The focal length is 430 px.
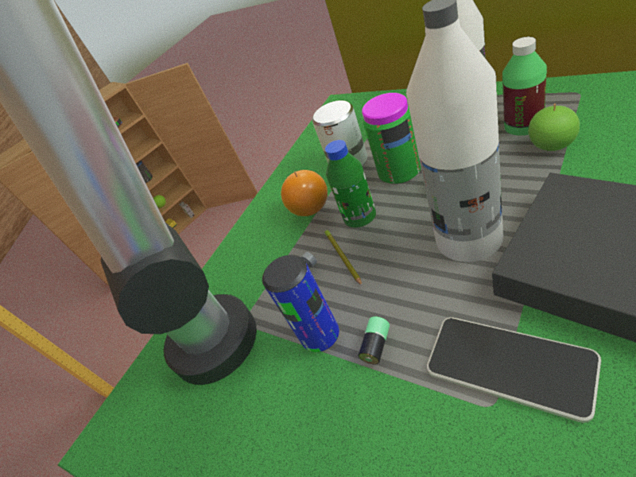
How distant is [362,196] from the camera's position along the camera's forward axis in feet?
2.126

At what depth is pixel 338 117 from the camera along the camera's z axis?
0.723 m

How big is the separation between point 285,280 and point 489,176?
253mm

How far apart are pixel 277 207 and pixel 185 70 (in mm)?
1513

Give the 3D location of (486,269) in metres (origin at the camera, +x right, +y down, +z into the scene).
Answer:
(0.216, 0.040, 0.553)

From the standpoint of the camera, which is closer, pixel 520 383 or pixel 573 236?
pixel 520 383

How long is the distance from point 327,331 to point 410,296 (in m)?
0.121

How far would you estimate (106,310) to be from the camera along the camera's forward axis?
225.3 cm

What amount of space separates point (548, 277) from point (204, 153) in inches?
83.15

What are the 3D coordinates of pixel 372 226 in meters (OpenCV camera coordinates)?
(0.085, -0.018, 0.675)

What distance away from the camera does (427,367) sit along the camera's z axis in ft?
1.578

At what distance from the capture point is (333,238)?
677 millimetres

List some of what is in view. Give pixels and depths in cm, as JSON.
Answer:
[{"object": "phone", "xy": [517, 367], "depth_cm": 44.8}, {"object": "pen", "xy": [343, 257], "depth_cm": 63.7}, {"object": "can", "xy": [301, 302], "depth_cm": 47.7}, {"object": "bottle", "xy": [523, 87], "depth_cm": 65.3}]

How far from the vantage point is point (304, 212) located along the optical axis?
2.338ft

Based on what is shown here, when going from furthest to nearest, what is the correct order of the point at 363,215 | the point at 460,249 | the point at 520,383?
1. the point at 363,215
2. the point at 460,249
3. the point at 520,383

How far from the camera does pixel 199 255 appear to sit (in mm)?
2321

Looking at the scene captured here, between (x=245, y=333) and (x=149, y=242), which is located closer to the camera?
(x=149, y=242)

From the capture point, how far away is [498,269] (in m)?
0.497
